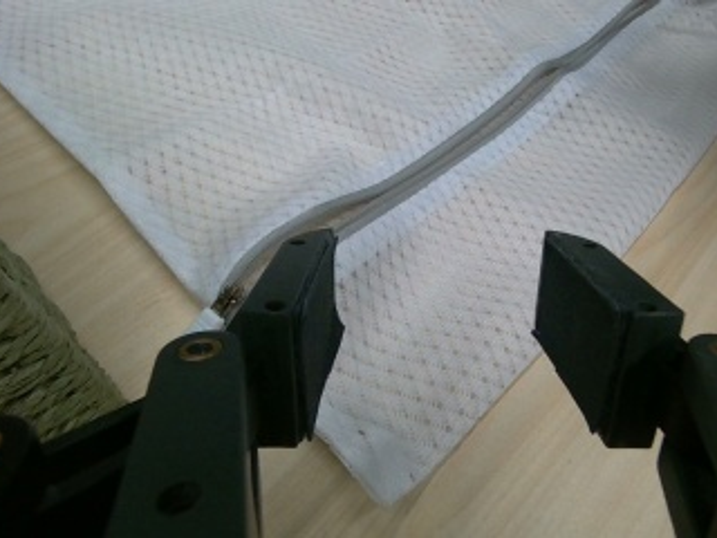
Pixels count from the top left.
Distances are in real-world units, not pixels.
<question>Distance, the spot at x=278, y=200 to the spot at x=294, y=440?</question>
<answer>My estimate is 0.119 metres.</answer>
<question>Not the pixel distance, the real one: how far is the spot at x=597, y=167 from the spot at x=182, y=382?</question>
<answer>Estimated: 0.212 metres.</answer>
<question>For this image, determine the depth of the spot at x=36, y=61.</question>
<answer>The camera is 0.229 metres from the spot at x=36, y=61.</answer>
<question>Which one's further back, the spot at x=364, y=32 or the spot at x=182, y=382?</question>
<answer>It's the spot at x=364, y=32.</answer>
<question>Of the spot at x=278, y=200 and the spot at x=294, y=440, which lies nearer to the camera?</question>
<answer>The spot at x=294, y=440 is the nearer one.</answer>
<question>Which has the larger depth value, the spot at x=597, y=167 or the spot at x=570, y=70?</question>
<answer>The spot at x=570, y=70, I'd say.</answer>
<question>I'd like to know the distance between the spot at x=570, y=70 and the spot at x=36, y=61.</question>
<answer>I get 0.260 metres.</answer>
